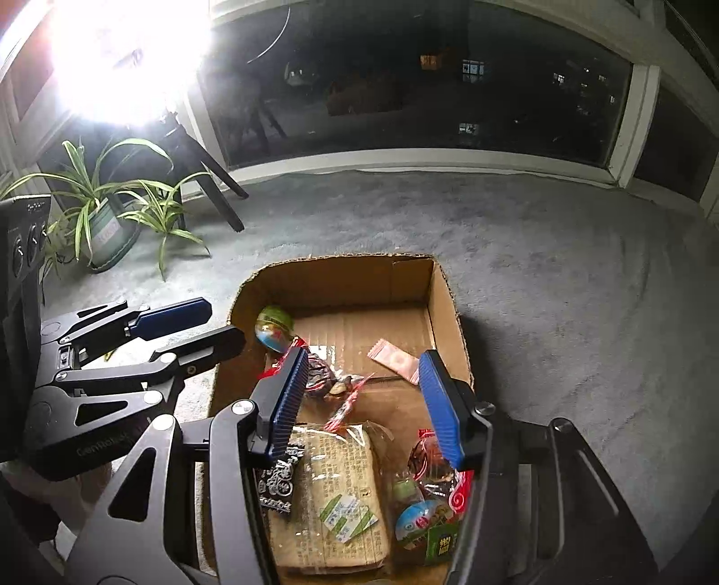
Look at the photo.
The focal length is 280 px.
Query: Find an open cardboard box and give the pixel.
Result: (341, 279)
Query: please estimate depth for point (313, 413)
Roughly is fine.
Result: Somewhere near 18 cm.
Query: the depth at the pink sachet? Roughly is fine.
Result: The pink sachet sits about 22 cm away.
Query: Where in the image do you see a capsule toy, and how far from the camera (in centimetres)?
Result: (272, 333), 23 cm
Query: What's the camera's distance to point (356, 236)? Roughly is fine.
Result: Around 34 cm.
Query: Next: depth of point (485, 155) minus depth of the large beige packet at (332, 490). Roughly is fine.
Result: Something like 29 cm.
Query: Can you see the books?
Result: no
